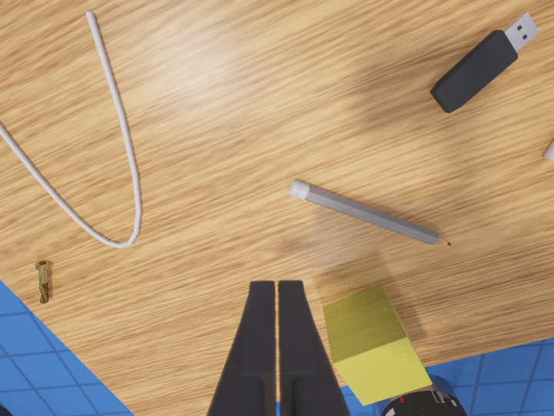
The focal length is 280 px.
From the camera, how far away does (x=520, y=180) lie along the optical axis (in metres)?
0.17

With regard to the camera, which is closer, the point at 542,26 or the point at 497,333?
the point at 542,26

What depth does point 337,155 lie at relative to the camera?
0.531ft

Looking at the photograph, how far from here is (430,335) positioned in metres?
0.22

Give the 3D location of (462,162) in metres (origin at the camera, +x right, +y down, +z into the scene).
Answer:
(0.108, -0.027, 0.162)

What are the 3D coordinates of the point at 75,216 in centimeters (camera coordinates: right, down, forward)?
(-13.0, 0.6, 17.9)

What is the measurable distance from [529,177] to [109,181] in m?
0.25

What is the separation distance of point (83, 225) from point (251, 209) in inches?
4.35

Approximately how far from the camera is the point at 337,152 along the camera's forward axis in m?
0.16

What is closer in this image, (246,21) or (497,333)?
(246,21)

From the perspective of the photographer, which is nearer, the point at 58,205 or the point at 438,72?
the point at 438,72

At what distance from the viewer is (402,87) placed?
0.481 ft

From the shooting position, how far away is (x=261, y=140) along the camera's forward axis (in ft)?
0.52

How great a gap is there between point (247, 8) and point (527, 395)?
0.37m

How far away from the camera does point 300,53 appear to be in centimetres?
14.1

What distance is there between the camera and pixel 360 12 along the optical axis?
134 mm

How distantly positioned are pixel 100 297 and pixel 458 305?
269 millimetres
